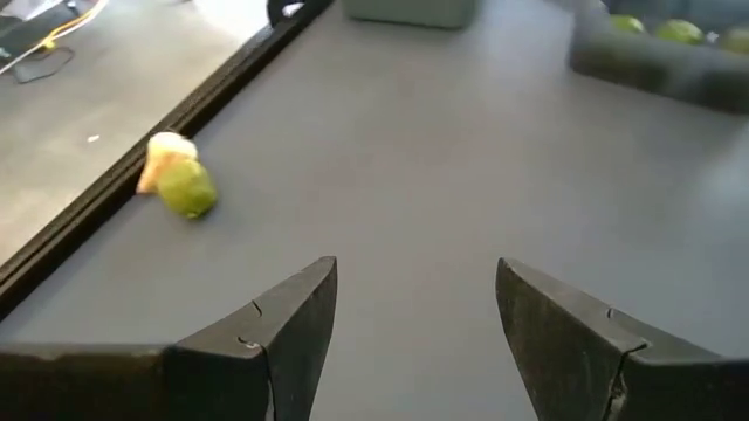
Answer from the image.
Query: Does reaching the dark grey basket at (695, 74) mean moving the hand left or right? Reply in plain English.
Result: From the hand's current position, the dark grey basket at (695, 74) is to the right.
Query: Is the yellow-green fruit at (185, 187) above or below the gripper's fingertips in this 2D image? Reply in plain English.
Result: In the 2D image, the yellow-green fruit at (185, 187) is above the gripper's fingertips.
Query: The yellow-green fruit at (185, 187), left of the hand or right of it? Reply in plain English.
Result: To bring the tool in line with the yellow-green fruit at (185, 187), nudge it left.
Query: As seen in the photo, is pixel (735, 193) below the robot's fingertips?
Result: No.
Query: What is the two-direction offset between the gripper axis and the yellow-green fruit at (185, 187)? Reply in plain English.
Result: Aligning the claw with the yellow-green fruit at (185, 187) in the gripper frame takes 18.0 cm left and 3.6 cm down.
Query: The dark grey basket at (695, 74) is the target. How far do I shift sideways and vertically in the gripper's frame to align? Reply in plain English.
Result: In the gripper's own frame, pointing the fingers straight at the dark grey basket at (695, 74) calls for a shift of 27.2 cm right and 5.9 cm up.
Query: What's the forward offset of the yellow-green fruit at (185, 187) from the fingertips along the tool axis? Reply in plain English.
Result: Counting only the direction the gripper points, the yellow-green fruit at (185, 187) is ahead of the jaw tips by 22.2 cm.
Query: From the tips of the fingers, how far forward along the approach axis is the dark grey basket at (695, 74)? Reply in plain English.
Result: The remaining forward travel before the fingers are even with the dark grey basket at (695, 74) is 26.1 cm.
